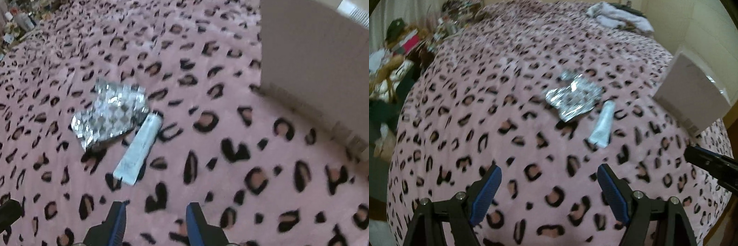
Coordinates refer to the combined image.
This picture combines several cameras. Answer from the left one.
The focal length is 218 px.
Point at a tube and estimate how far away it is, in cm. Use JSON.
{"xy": [139, 147], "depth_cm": 30.2}
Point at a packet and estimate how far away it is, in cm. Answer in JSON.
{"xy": [111, 114], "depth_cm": 32.2}
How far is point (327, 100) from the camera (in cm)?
19.4
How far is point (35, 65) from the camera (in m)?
0.631
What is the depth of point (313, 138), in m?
0.228
